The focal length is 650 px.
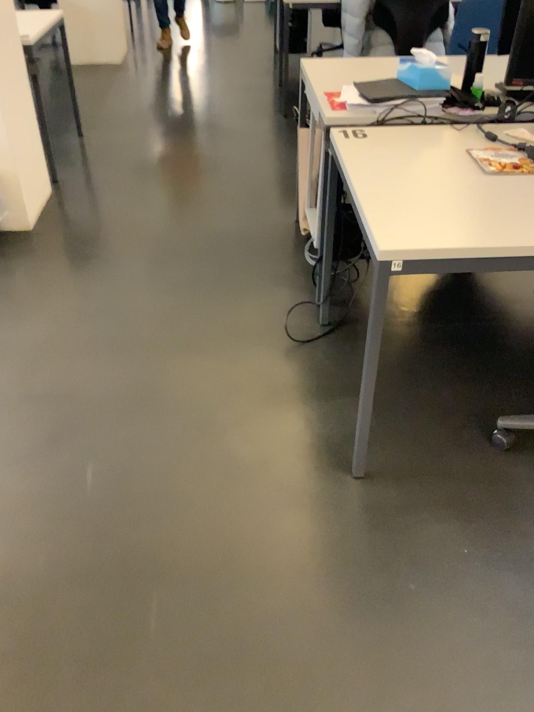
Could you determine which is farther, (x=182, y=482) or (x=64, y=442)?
(x=64, y=442)

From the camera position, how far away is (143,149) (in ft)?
13.0

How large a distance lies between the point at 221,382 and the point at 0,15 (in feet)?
6.57

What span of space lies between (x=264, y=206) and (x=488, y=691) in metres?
2.46

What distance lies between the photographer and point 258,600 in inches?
60.6

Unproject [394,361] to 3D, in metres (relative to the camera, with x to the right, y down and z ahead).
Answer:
(0.44, 0.02, 2.27)

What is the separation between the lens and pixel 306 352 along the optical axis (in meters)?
2.32

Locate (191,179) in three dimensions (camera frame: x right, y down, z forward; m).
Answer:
(-0.42, -0.98, 3.58)

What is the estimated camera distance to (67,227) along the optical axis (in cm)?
310

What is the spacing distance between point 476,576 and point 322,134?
1684 millimetres

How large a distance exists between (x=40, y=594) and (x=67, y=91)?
11.1ft

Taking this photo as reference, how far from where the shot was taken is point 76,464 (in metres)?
1.89

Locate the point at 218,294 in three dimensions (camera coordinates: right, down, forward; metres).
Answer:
(-0.20, -0.25, 2.63)

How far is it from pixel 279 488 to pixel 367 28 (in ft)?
10.5

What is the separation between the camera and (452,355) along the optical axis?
229 centimetres

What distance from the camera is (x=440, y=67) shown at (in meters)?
2.26

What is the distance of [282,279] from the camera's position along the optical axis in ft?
8.97

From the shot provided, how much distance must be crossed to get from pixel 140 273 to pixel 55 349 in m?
0.59

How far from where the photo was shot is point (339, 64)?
2.70 m

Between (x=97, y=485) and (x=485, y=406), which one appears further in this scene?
(x=485, y=406)

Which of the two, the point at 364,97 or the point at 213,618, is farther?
the point at 364,97

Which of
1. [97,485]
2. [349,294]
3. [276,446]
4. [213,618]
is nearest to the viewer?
[213,618]

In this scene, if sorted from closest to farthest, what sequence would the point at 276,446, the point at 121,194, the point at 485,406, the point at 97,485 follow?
the point at 97,485 → the point at 276,446 → the point at 485,406 → the point at 121,194
